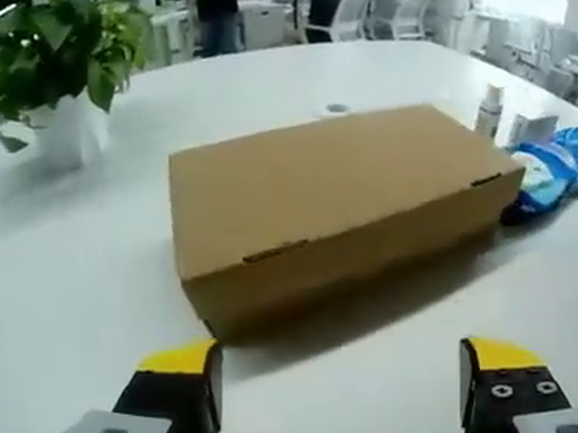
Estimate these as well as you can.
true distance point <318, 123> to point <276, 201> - 12.6 cm
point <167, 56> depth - 279.9 cm
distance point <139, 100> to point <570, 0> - 529.1 cm
